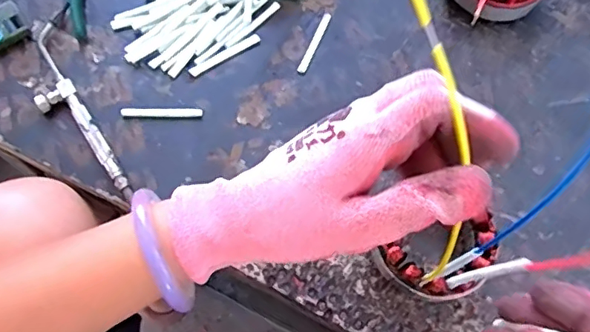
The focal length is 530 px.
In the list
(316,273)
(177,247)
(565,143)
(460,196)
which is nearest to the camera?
(460,196)

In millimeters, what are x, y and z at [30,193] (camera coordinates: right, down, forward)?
(-188, 19, 365)

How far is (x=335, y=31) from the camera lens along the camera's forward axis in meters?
0.469

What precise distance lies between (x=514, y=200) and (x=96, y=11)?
0.380m

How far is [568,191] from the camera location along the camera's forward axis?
435 mm

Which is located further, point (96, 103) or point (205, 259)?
point (96, 103)

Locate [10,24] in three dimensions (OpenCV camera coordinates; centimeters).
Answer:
(-23.8, -11.8, 43.0)

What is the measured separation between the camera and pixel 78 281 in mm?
270

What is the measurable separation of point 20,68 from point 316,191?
0.317m

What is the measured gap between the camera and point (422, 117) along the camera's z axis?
0.774 ft

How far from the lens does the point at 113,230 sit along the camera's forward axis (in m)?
0.281

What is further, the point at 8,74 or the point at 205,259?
the point at 8,74

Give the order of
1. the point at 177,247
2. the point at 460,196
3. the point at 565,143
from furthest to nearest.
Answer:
the point at 565,143 > the point at 177,247 > the point at 460,196

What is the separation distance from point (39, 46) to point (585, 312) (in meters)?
0.423

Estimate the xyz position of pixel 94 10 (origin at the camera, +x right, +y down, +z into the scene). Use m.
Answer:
(-0.174, -0.135, 0.453)

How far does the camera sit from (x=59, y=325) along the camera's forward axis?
27.4cm

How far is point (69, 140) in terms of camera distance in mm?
410

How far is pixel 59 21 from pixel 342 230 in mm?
336

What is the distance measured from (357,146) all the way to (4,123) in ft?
1.032

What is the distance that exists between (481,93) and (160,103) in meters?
0.268

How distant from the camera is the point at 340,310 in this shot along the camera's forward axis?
0.388 meters

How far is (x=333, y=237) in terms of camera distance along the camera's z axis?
0.240 meters

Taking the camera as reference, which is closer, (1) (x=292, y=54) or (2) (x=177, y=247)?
(2) (x=177, y=247)
